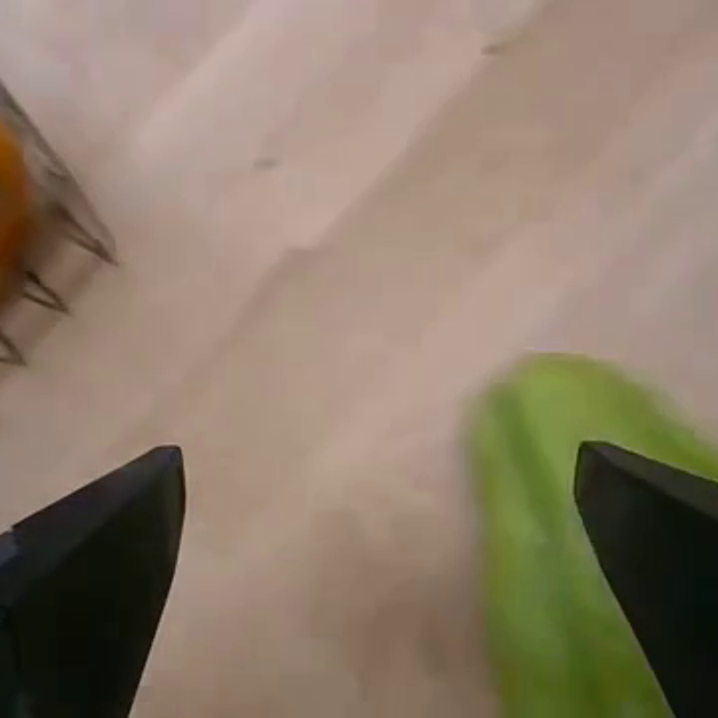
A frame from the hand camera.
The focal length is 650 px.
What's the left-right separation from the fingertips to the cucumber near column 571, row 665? My estimate is 5.2 centimeters right.
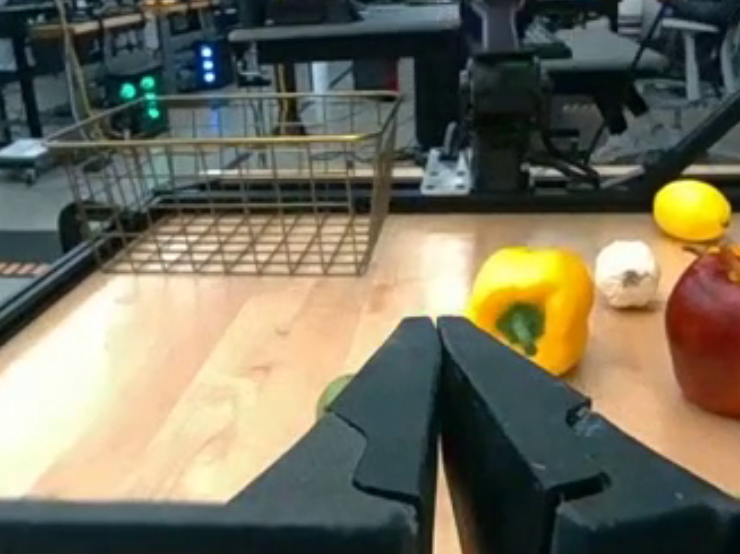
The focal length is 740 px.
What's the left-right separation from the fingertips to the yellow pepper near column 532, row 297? My estimate is 8.3 centimeters right.
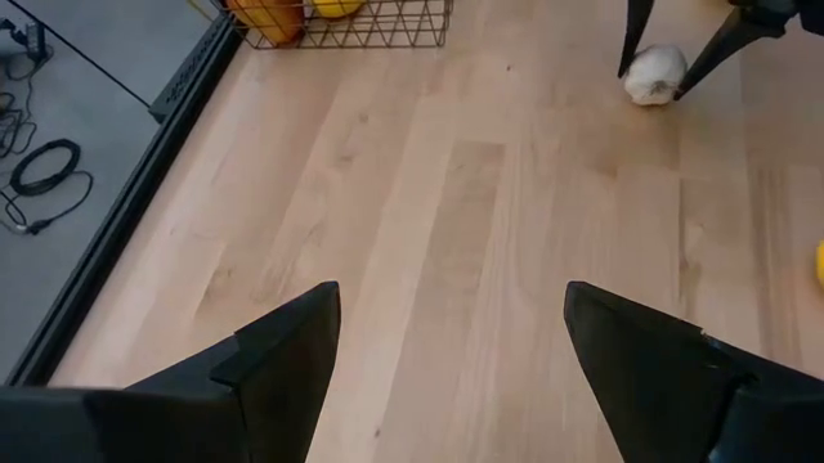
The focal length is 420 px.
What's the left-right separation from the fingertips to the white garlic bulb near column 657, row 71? My estimate is 18.5 centimeters right.
